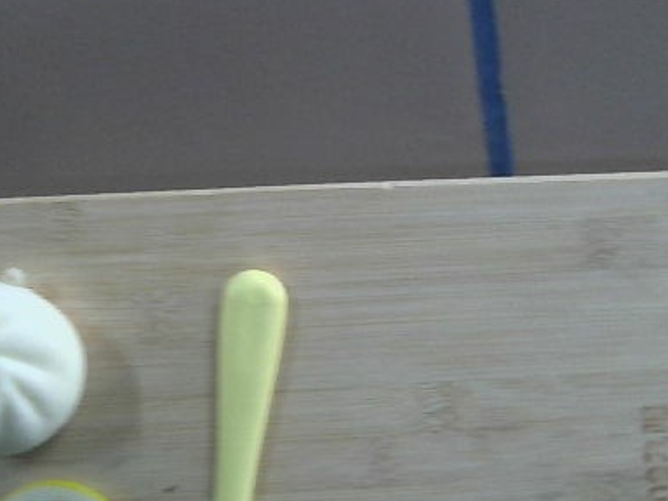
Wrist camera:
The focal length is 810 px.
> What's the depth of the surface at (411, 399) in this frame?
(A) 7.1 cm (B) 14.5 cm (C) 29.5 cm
C
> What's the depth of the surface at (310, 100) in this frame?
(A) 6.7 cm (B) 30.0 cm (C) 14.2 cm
B
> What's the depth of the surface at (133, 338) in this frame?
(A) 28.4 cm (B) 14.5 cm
A
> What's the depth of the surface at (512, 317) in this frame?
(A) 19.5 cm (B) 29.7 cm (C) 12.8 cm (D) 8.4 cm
B
